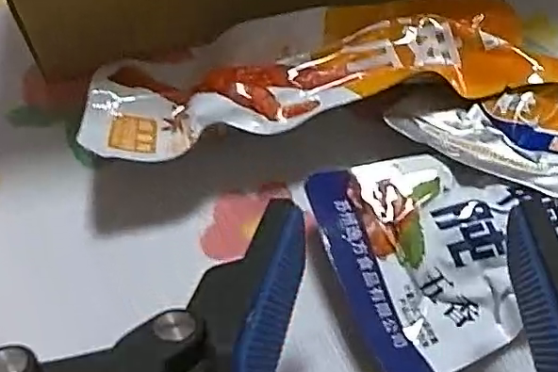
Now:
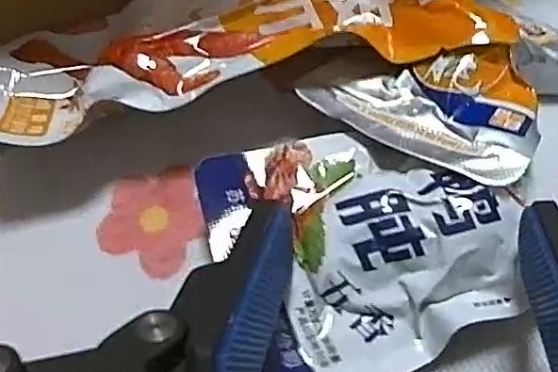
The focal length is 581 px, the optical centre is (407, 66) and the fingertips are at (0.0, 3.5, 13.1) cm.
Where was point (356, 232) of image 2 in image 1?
[450, 234]
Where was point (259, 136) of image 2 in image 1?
[355, 156]
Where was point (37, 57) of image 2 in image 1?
[136, 82]
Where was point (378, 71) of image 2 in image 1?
[452, 104]
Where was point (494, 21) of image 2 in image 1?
[548, 64]
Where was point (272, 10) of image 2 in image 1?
[357, 50]
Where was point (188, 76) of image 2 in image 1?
[287, 105]
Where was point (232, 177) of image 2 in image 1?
[336, 190]
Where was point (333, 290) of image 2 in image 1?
[430, 283]
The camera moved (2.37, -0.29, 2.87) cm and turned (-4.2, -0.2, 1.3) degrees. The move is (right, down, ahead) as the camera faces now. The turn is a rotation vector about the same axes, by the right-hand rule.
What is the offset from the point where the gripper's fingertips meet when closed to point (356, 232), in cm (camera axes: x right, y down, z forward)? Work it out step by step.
In image 1: (450, 234)
Lens distortion: small
Without the rotation = (450, 234) rotated by (4.2, 0.2, -1.3) degrees = (454, 188)
Shift in x = 454 - 356 = 98 px
Pixels from centre = 454 - 407 = 47 px
Depth = (focal length × move right - pixels from centre × move ahead) / shift = (581 × 2.37 - 47 × 2.87) / 98 = (1376.97 - 134.89) / 98 = 1242.08 / 98 = 12.7 cm
Right of the camera = (x - centre x) × depth / focal length = (356 - 407) × 12.7 / 581 = -1.1 cm
Down from the camera = (y - centre y) × depth / focal length = (232 - 66) × 12.7 / 581 = 3.6 cm
From the fingertips = (right, down, depth) - fingertips = (-1.1, 3.6, 12.7) - (0.0, 3.5, 13.1) = (-1.1, 0.1, -0.4) cm
Between the fingers? yes
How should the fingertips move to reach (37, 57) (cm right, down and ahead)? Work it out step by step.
In image 1: (136, 82)
Lens distortion: too large to triangulate
Depth by eye ≈ 16.0 cm
Right of the camera ≈ -12.0 cm
Down from the camera ≈ -0.3 cm
From the fingertips = (right, down, depth) - fingertips = (-12.0, -0.3, 16.0) - (0.0, 3.5, 13.1) = (-12.0, -3.8, 2.9) cm
Between the fingers? no
